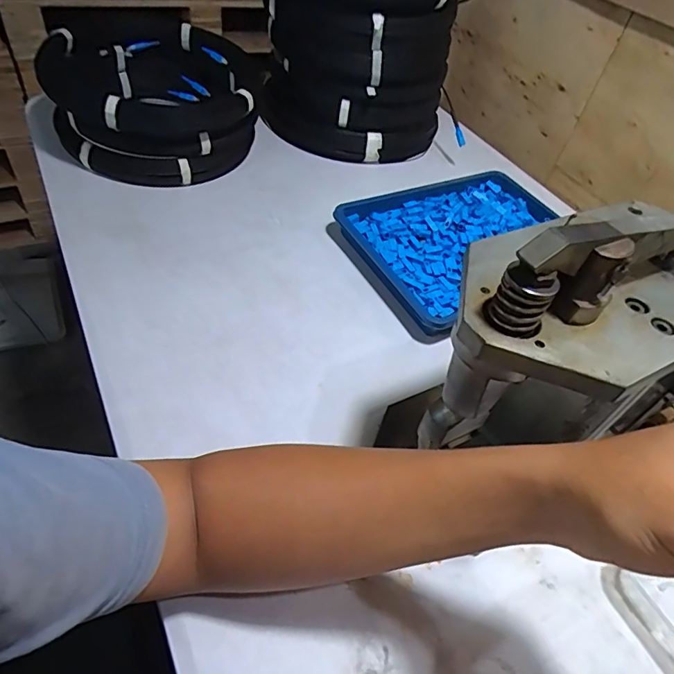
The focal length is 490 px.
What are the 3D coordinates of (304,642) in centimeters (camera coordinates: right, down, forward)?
(-2.3, 22.0, 35.2)

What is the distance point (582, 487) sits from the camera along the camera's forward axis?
220 millimetres

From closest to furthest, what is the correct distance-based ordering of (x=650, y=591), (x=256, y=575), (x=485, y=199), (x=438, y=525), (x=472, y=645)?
(x=438, y=525)
(x=256, y=575)
(x=472, y=645)
(x=650, y=591)
(x=485, y=199)

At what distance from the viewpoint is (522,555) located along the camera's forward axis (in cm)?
42.2

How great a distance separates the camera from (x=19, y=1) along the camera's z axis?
994 mm

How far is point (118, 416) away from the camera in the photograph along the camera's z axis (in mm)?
459

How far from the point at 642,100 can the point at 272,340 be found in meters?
0.709

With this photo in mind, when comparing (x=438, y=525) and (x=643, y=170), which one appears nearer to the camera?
(x=438, y=525)

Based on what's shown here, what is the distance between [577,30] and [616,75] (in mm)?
102

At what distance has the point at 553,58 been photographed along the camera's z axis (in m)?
0.867

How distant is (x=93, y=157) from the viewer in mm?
664

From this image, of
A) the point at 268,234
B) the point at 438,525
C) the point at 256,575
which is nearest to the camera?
the point at 438,525

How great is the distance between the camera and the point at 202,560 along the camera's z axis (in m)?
0.313

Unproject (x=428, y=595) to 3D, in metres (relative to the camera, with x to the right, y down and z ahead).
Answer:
(0.073, 0.205, 0.389)

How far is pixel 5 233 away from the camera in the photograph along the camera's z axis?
1474 millimetres

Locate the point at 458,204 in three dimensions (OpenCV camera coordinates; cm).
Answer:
(17.8, -19.5, 72.1)

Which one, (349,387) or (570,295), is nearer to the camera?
(570,295)

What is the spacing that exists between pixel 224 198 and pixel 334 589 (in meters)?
0.527

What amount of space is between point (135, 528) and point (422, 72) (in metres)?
0.708

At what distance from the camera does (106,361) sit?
483mm

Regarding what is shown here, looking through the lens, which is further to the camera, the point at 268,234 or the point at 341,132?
the point at 341,132

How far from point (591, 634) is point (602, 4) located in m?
0.876

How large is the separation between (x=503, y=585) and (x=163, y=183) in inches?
24.50
